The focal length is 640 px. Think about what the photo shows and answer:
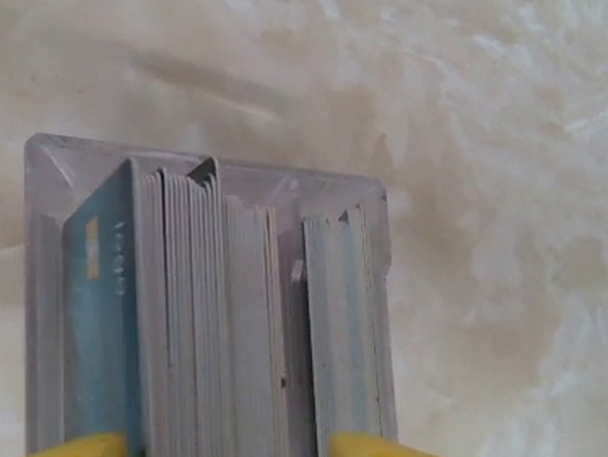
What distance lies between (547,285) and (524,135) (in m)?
0.065

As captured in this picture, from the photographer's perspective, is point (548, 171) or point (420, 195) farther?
point (548, 171)

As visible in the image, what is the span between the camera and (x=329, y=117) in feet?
0.770

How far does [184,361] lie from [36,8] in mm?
136

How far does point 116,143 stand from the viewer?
18.8 cm

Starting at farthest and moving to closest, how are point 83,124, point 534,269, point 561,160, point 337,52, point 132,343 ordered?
1. point 561,160
2. point 534,269
3. point 337,52
4. point 83,124
5. point 132,343

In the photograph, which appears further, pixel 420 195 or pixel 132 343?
pixel 420 195

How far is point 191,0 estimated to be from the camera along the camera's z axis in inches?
8.35

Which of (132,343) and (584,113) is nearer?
(132,343)

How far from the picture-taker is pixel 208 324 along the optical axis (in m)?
0.103

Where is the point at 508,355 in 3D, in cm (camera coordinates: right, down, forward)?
(7.9, 5.0, 26.3)

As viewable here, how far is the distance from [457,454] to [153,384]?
0.176 meters

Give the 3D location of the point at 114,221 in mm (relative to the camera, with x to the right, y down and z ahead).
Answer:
(-32, -1, 104)

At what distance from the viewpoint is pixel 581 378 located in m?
0.283

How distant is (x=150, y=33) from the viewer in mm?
202

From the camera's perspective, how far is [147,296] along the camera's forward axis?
0.320 ft

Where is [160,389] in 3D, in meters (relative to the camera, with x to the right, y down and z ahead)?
(-0.022, 0.024, 0.095)

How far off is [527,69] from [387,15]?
0.254 feet

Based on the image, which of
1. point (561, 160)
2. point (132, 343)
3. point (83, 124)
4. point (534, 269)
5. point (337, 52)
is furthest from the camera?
point (561, 160)

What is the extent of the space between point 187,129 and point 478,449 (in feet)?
0.522

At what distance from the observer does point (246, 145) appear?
0.704 feet

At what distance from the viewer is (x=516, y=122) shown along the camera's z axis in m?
0.287

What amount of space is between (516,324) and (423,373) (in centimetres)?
5.2
